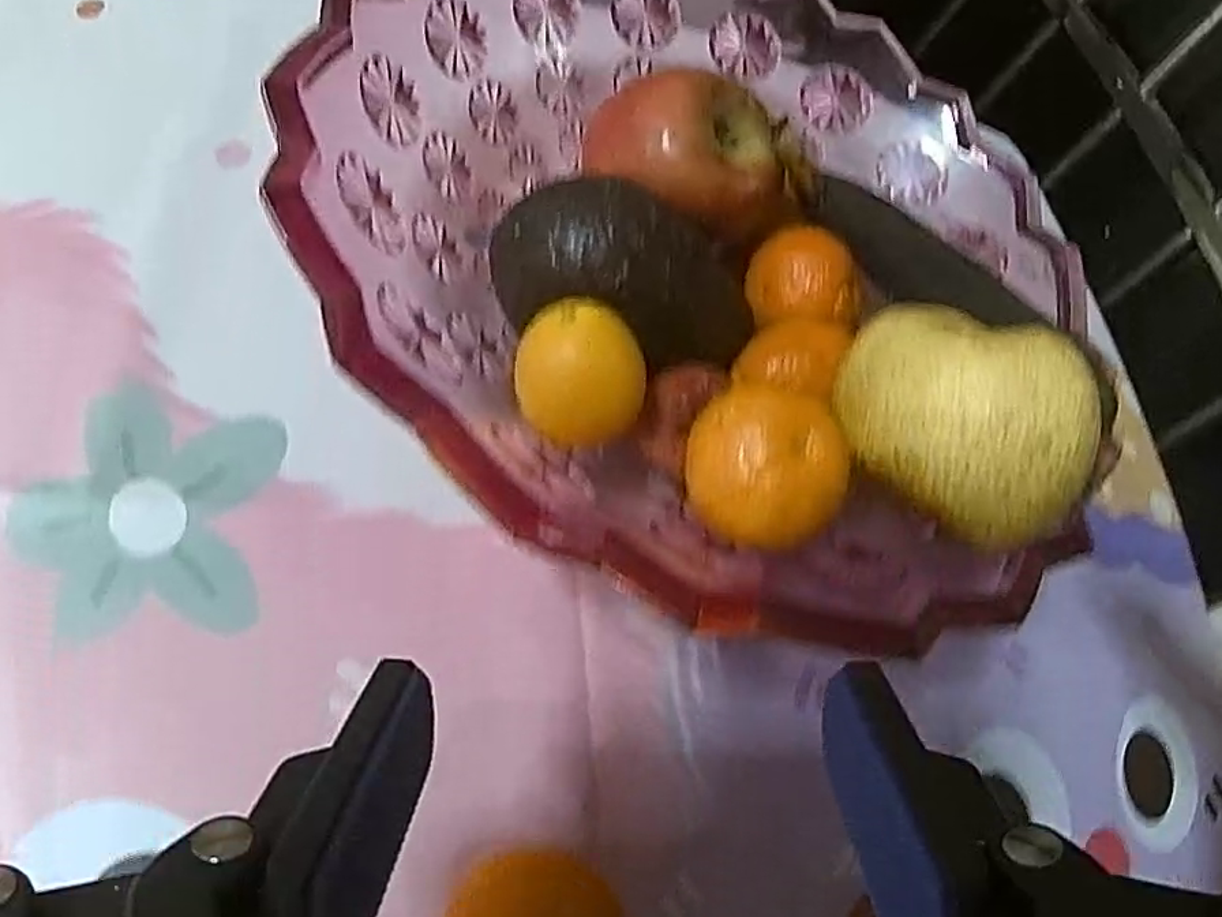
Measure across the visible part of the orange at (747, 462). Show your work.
Physical size ≈ 3.9 cm
Opposite edges: (686, 446), (846, 490)
Apparent size = √((846 - 686)² + (490 - 446)²) = 166 px
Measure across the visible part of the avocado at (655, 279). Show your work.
Physical size ≈ 7.3 cm
Opposite edges: (493, 233), (746, 305)
Apparent size = √((746 - 493)² + (305 - 233)²) = 263 px
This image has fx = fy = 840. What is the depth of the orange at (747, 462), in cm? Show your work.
Depth = focal length × physical size / apparent size = 840 × 3.9 / 166 = 19.7 cm
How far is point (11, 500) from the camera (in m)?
0.175
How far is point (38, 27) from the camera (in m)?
0.236
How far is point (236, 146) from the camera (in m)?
0.247
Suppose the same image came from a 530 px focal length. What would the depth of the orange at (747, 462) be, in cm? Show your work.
Depth = focal length × physical size / apparent size = 530 × 3.9 / 166 = 12.5 cm
